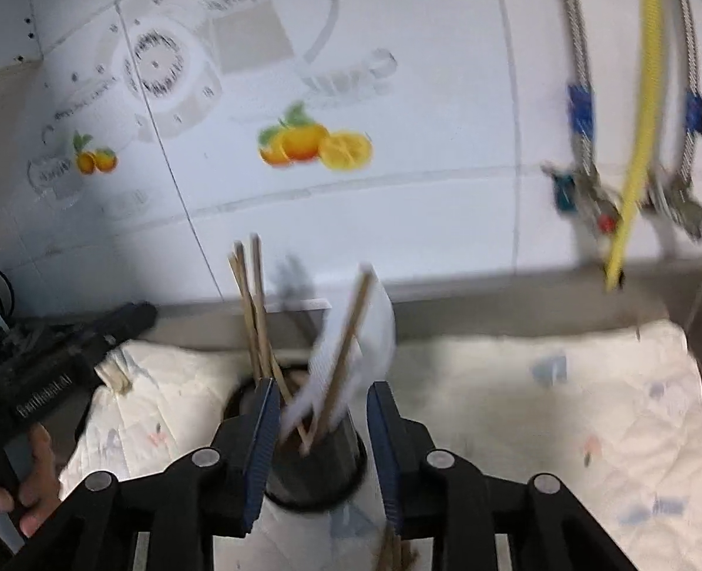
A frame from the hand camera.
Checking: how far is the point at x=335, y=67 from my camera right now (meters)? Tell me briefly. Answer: Approximately 0.256 meters.
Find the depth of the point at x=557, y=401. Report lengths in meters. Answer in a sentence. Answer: The point at x=557, y=401 sits about 0.329 meters away.
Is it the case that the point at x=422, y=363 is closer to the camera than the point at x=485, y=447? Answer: No
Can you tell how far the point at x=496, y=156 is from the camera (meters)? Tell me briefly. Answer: About 0.290 meters from the camera.
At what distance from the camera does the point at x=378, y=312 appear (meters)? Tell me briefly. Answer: Close to 0.235 meters.
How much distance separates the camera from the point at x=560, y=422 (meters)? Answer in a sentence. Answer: The point at x=560, y=422 sits about 0.310 meters away.
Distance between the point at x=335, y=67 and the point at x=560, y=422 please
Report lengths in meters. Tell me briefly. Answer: ~0.395 meters
